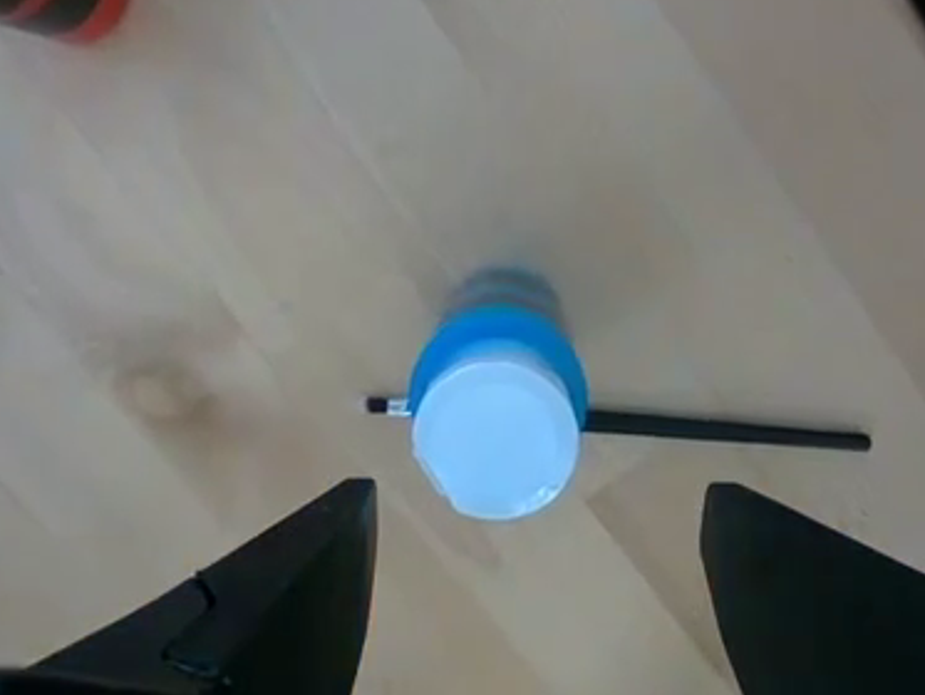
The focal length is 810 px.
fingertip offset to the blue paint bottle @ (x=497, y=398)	Left: 0.5cm; up: 0.9cm; forward: 2.1cm
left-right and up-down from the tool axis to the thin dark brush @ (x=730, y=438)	Right: 6.5cm; down: 3.8cm
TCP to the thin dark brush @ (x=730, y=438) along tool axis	11.1cm
